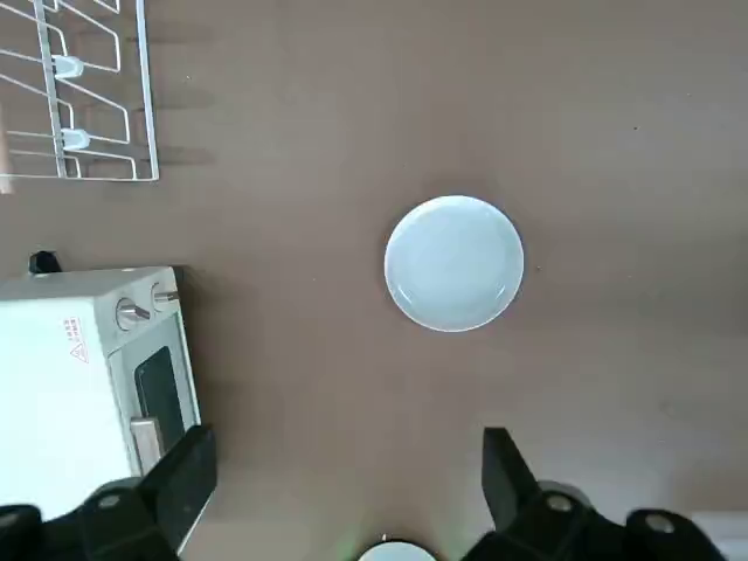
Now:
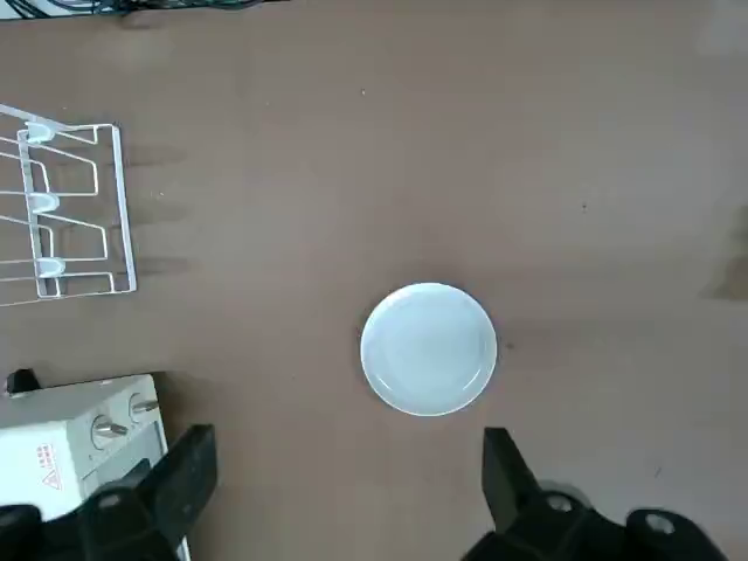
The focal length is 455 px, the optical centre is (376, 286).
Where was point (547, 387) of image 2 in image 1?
[568, 314]
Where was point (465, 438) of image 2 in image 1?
[479, 357]
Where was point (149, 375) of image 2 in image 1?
[169, 267]
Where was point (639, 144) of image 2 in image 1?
[710, 61]
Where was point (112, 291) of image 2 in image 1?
[134, 178]
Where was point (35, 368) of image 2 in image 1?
[57, 252]
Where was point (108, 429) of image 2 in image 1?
[132, 311]
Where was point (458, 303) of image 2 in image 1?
[489, 220]
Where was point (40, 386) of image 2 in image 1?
[62, 269]
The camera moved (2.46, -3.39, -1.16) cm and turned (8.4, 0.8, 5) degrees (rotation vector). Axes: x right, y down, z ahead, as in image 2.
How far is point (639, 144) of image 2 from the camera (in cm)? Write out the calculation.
Same point in image 1: (710, 61)
Lens distortion: small
With the camera's turn undone = (710, 61) rotated by (-8.4, -0.8, -5) degrees = (664, 115)
Disparity in y = 115 - 144 = -29 px
Pixels from centre = 115 - 286 = -171 px
Depth = (focal length × move down - pixels from centre × move ahead) / disparity = (455 × (-3.39) - (-171) × (-1.16)) / (-29) = (-1542.45 - 198.36) / (-29) = -1740.81 / (-29) = 60.0 cm
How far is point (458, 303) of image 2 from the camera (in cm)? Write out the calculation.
Same point in image 1: (489, 220)
Lens distortion: small
With the camera's turn undone = (489, 220) rotated by (-8.4, -0.8, -5) degrees = (478, 278)
Disparity in y = 278 - 303 = -25 px
Pixels from centre = 278 - 286 = -8 px
Depth = (focal length × move down - pixels from centre × move ahead) / disparity = (455 × (-3.39) - (-8) × (-1.16)) / (-25) = (-1542.45 - 9.28) / (-25) = -1551.73 / (-25) = 62.1 cm
